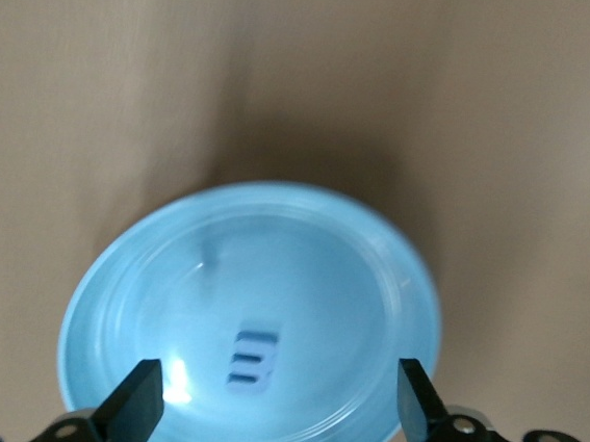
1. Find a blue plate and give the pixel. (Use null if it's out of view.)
<314, 264>
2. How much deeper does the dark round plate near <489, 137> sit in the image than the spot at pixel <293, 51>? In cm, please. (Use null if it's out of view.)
null
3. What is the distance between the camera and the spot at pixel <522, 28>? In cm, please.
About 20.0 cm.
